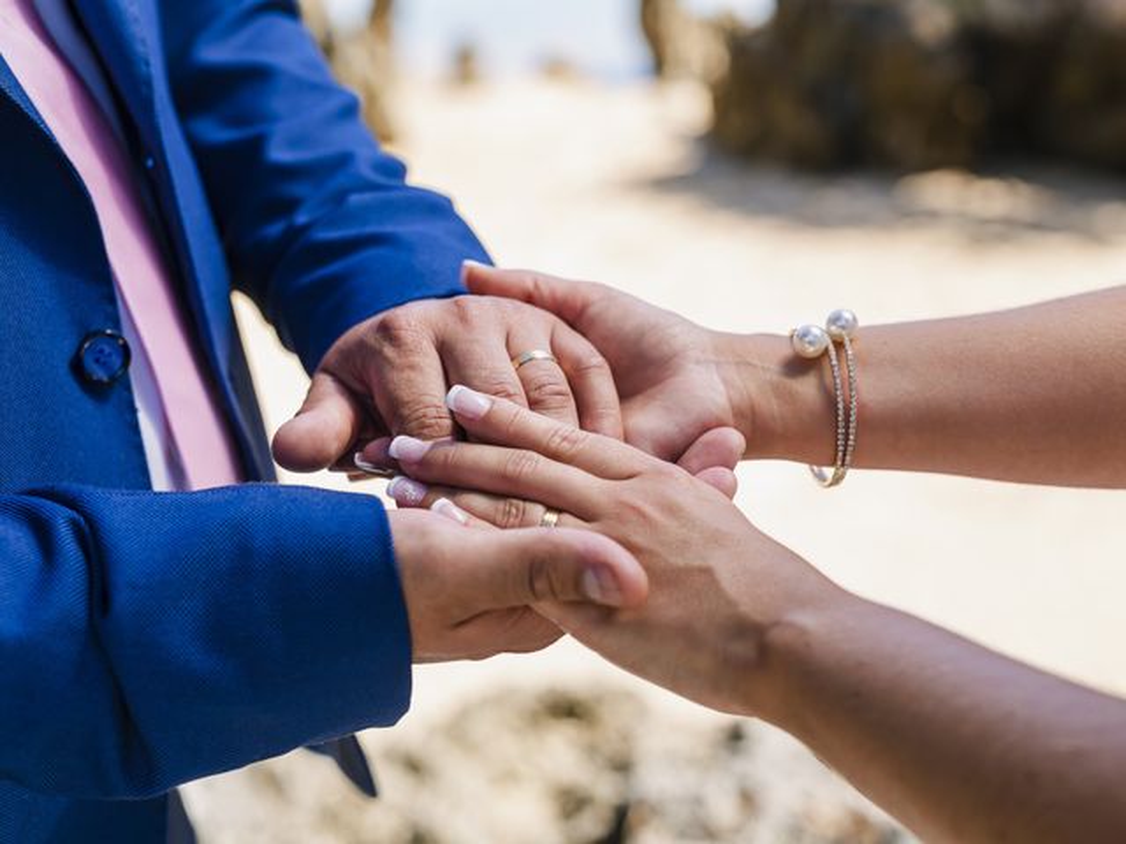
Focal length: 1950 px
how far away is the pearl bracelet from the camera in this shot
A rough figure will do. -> 75 cm.
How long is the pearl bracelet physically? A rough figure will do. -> 7 cm.
